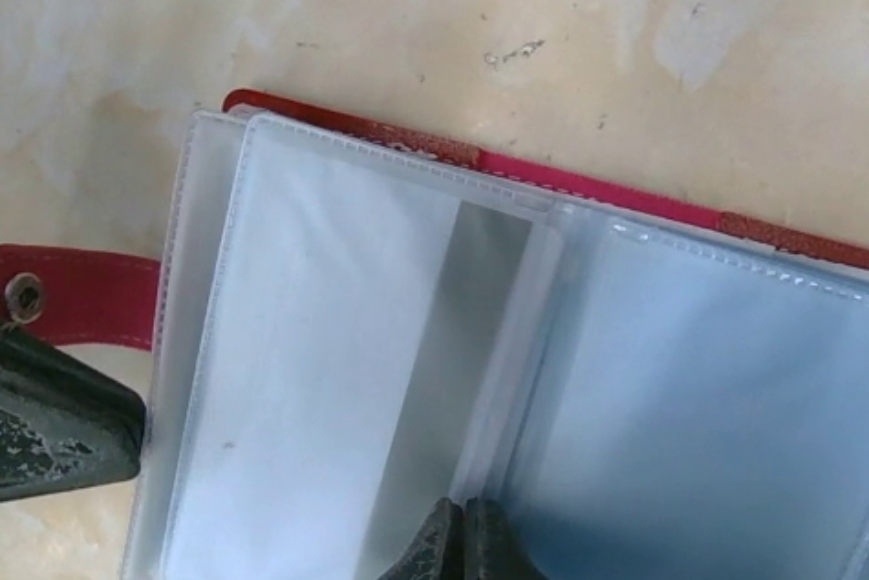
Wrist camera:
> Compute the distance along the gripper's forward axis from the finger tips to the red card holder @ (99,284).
4.5 cm.
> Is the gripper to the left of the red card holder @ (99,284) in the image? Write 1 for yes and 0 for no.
0
